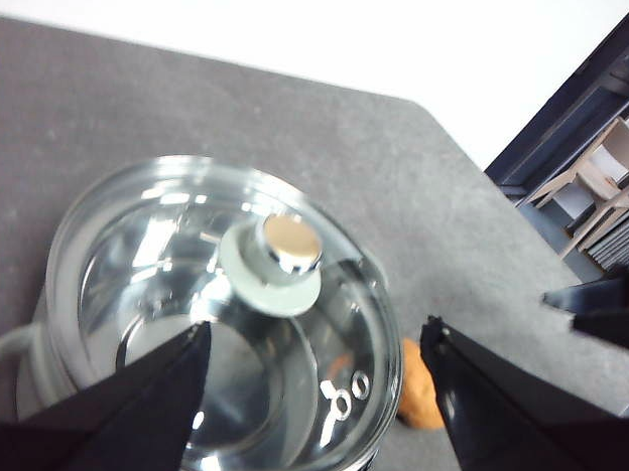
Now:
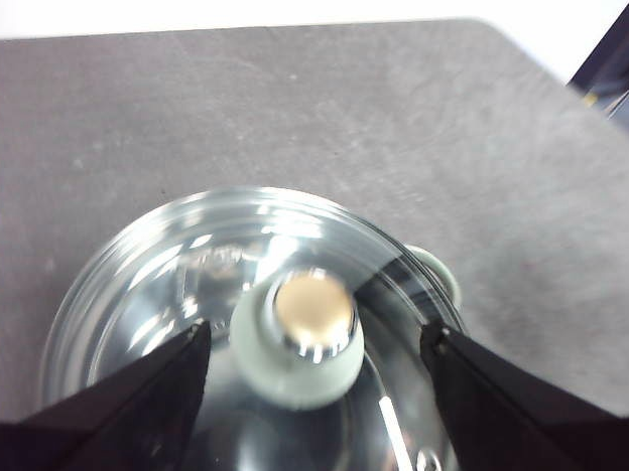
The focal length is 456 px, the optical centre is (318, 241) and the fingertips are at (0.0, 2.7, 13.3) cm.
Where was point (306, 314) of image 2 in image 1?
[285, 240]
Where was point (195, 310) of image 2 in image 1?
[170, 267]
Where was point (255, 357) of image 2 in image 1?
[236, 273]
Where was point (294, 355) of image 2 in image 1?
[272, 268]
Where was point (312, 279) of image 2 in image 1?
[292, 220]
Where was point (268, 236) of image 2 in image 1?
[247, 213]
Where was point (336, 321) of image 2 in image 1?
[306, 250]
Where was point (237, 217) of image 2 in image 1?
[223, 190]
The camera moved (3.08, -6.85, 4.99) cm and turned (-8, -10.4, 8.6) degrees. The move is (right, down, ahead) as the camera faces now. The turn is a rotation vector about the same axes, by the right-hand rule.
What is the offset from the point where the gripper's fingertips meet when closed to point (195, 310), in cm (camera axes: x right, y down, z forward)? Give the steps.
Match in image 1: (170, 267)
Lens distortion: small
Without the rotation = (170, 267) rotated by (8, 10.4, -8.6) degrees = (258, 218)
Shift in y = 218 − 310 = -92 px
Pixels from centre = 218 − 241 = -23 px
Depth = (focal length × move down − pixels from centre × move ahead) / shift = (456 × (-6.85) − (-23) × 4.99) / (-92) = (-3123.6 − (-114.77)) / (-92) = -3008.83 / (-92) = 32.7 cm
Right of the camera = (x − centre x) × depth / focal length = (195 − 318) × 32.7 / 456 = -8.8 cm
Down from the camera = (y − centre y) × depth / focal length = (310 − 241) × 32.7 / 456 = 4.9 cm
From the fingertips = (right, down, depth) − fingertips = (-8.8, 4.9, 32.7) − (0.0, 2.7, 13.3) = (-8.8, 2.2, 19.4) cm
Between the fingers? no
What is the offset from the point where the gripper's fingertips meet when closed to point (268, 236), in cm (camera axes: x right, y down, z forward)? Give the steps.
Match in image 1: (247, 213)
Lens distortion: small
Without the rotation = (247, 213) rotated by (8, 10.4, -8.6) degrees = (321, 154)
Shift in y = 154 − 236 = -82 px
Pixels from centre = 154 − 241 = -87 px
Depth = (focal length × move down − pixels from centre × move ahead) / shift = (456 × (-6.85) − (-87) × 4.99) / (-82) = (-3123.6 − (-434.13)) / (-82) = -2689.47 / (-82) = 32.8 cm
Right of the camera = (x − centre x) × depth / focal length = (268 − 318) × 32.8 / 456 = -3.6 cm
Down from the camera = (y − centre y) × depth / focal length = (236 − 241) × 32.8 / 456 = -0.4 cm
From the fingertips = (right, down, depth) − fingertips = (-3.6, -0.4, 32.8) − (0.0, 2.7, 13.3) = (-3.6, -3.1, 19.5) cm
Between the fingers? no
